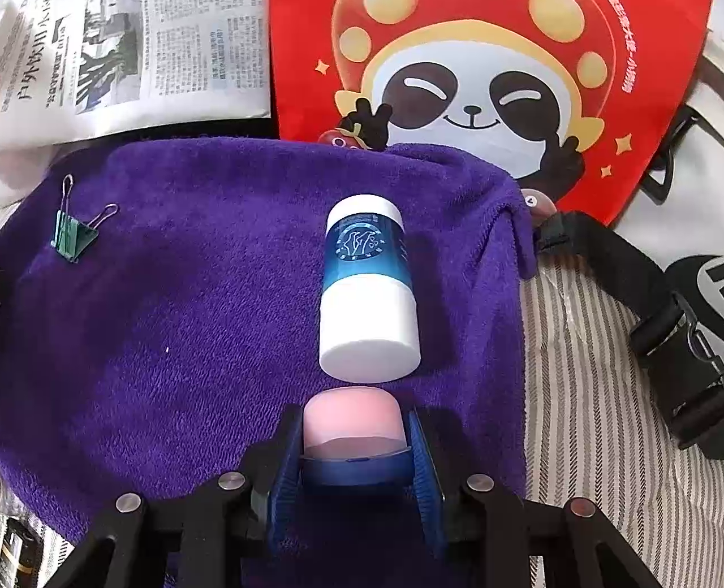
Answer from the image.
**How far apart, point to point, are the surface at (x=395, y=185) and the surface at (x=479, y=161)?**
Roughly 1.8 in in a straight line.

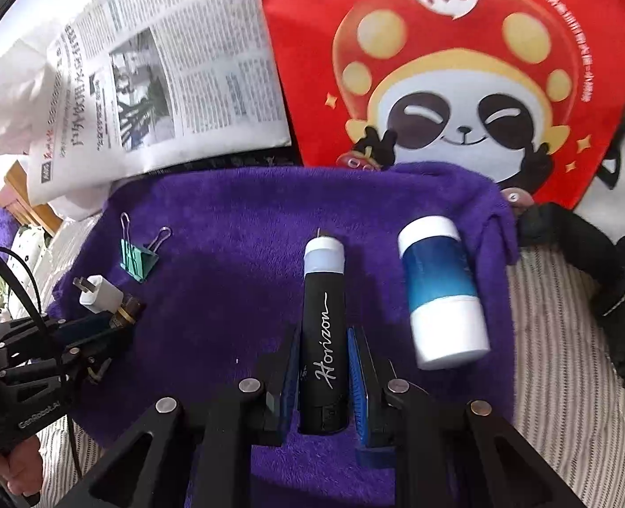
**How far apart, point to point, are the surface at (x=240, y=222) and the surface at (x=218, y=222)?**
Roughly 0.8 in in a straight line.

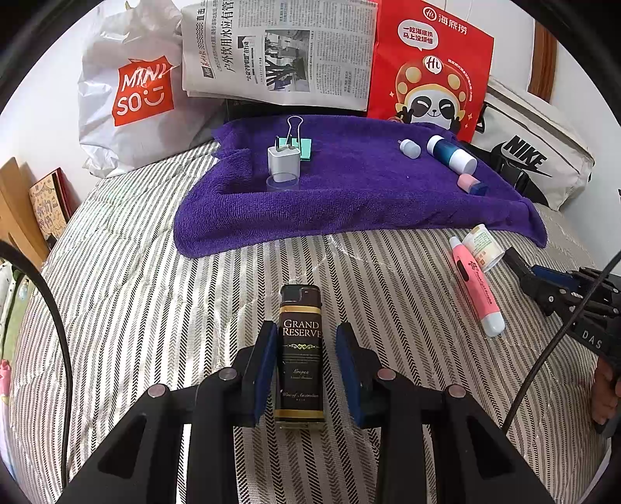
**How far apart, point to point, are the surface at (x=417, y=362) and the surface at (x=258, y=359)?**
Roughly 3.4 in in a straight line.

